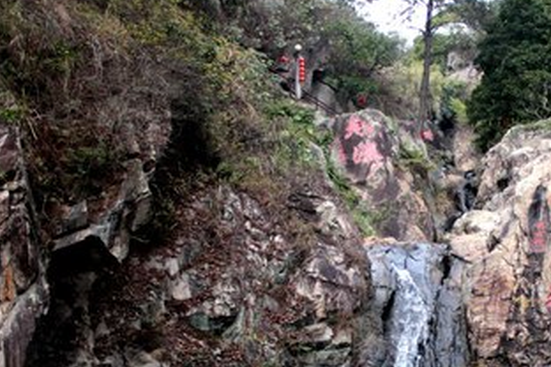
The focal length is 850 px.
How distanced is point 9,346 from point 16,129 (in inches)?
107

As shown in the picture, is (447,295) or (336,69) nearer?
(447,295)

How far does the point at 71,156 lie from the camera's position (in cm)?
1213

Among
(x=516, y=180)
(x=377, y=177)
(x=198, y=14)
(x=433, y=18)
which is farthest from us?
(x=433, y=18)

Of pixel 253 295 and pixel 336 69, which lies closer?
pixel 253 295

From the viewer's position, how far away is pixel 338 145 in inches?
977

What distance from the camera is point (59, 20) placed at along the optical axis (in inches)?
509

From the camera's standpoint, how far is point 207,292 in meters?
14.8

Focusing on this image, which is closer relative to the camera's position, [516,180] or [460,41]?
[516,180]

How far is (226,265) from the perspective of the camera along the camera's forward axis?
15287 mm

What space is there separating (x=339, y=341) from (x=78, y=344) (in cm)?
477

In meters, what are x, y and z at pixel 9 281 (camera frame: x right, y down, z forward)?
(-2.89, 1.10, 9.83)

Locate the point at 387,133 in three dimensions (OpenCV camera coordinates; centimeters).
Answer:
(333, -150, 2522)

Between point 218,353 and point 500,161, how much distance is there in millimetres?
10726

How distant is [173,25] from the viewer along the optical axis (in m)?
16.3

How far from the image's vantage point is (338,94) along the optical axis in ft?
89.4

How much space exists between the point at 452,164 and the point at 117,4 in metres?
16.0

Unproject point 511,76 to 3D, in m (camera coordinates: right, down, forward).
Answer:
(7.08, -3.24, 25.24)

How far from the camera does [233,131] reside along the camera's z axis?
1750cm

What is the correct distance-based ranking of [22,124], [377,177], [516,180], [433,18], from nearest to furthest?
[22,124] < [516,180] < [377,177] < [433,18]

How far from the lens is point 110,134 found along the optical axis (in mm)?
12602

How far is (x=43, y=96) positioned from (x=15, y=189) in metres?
2.58

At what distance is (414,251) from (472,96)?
31.3 ft
